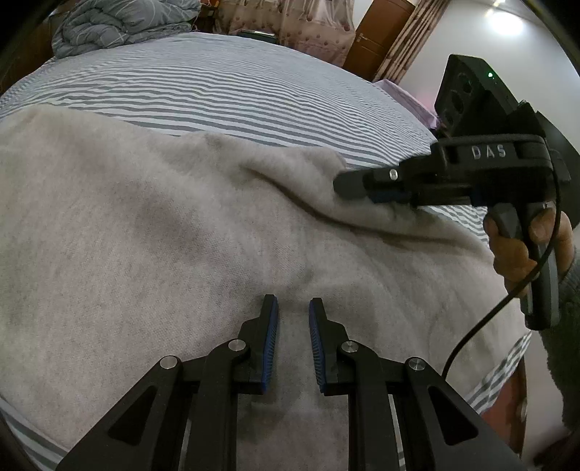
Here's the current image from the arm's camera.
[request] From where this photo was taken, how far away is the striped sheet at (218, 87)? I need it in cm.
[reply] 23
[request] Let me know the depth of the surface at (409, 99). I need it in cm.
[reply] 166
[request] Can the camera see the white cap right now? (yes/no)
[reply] No
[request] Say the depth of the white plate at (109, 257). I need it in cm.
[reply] White plate not visible
